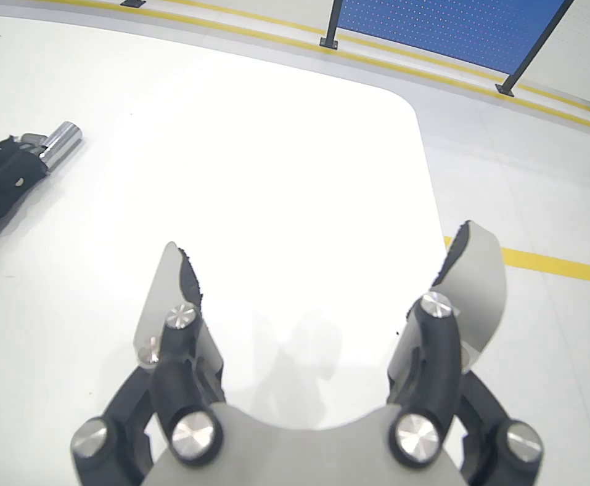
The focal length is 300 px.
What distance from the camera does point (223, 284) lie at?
0.742ft

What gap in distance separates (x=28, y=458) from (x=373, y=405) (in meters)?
0.20

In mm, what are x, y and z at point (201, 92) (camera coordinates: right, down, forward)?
(-110, -178, 349)

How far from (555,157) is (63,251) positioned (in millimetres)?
2500

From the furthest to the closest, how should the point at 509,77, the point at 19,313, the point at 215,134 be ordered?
the point at 509,77 → the point at 215,134 → the point at 19,313

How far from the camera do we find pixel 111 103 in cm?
31.8

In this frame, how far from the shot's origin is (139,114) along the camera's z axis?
31.4 centimetres

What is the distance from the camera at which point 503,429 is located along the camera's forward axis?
0.227 feet

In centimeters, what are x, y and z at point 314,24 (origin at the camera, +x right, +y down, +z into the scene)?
(14.4, -159.2, 207.4)

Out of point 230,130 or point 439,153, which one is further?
point 439,153

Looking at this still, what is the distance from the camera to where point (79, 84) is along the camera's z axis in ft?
1.08

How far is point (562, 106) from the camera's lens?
7.013 feet

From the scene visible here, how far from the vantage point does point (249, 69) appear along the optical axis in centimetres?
39.0

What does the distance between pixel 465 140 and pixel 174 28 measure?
6.710 ft

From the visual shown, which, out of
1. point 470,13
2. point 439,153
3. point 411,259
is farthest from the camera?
point 470,13

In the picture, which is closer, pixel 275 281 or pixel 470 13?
pixel 275 281

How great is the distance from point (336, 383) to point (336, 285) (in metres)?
0.07

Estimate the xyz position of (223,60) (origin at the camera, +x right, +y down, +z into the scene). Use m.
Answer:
(-0.097, -0.248, 0.395)

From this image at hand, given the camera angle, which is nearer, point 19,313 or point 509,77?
point 19,313

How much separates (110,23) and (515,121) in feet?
9.32

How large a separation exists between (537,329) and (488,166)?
95.7 centimetres

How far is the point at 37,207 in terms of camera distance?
240mm

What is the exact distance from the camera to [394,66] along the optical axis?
2.08 m
